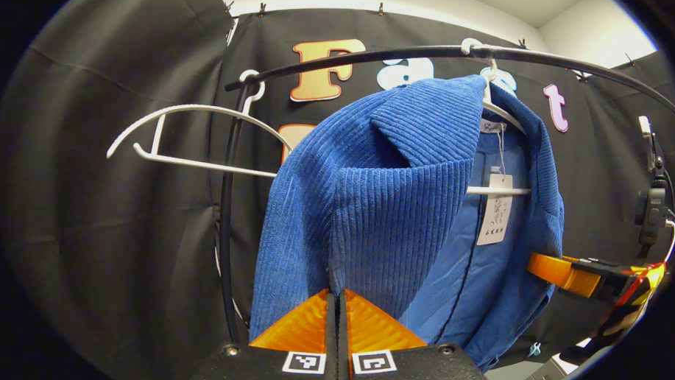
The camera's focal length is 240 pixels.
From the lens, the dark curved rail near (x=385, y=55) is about 10 in away.
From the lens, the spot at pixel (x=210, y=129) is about 29 in away.
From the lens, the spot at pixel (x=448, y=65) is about 29 in away.
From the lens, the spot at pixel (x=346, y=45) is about 31 in away.
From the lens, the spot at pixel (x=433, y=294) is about 9 in away.
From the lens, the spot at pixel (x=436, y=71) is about 29 in away.
